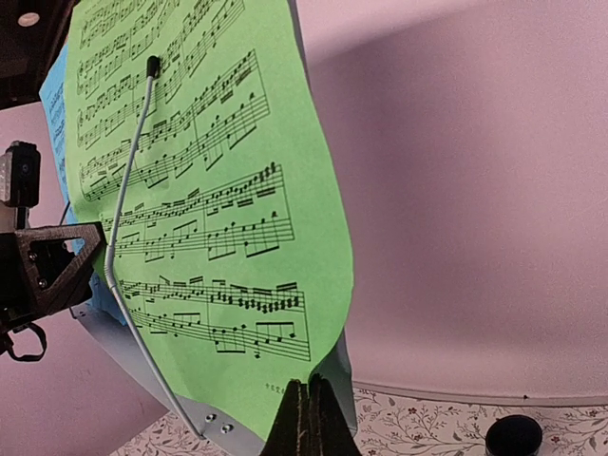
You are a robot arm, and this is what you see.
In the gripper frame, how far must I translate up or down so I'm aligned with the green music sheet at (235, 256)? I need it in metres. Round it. Go 0.03m up.
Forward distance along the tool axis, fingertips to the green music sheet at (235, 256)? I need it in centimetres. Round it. 4cm ahead.
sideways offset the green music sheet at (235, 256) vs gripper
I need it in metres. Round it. Maybe 0.03m left.
